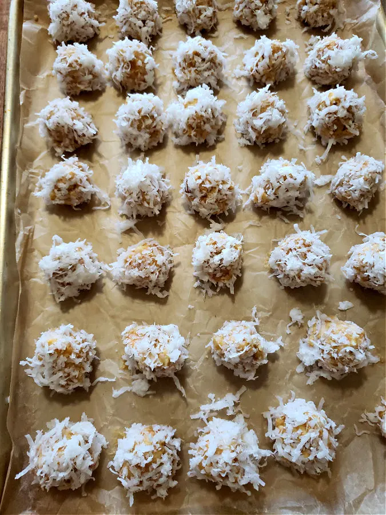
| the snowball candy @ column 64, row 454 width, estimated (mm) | 31 |
